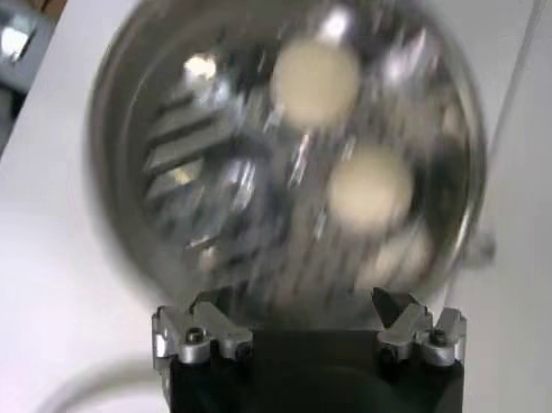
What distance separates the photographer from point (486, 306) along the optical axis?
528mm

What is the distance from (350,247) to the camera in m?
0.336

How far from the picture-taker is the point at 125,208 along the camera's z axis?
0.892ft

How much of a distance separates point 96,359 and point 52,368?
0.157 feet

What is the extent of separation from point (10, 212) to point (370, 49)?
1.408ft

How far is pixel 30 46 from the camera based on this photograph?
0.901 metres

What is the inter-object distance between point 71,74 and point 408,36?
0.379m

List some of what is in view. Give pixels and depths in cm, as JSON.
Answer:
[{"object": "steamer", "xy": [148, 124], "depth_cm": 31.0}]

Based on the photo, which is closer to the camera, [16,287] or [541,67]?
[16,287]

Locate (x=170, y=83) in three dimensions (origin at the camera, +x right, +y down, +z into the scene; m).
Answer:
(-0.090, -0.105, 0.315)

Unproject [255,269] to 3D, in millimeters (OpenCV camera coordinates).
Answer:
(-18, 56, 326)

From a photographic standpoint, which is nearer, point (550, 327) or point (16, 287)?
point (16, 287)

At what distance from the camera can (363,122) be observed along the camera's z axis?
345 millimetres

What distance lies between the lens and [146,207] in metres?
0.311

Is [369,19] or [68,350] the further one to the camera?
[68,350]

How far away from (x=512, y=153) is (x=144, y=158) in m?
0.515

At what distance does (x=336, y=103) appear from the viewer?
321 mm

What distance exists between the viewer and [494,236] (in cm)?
53.3
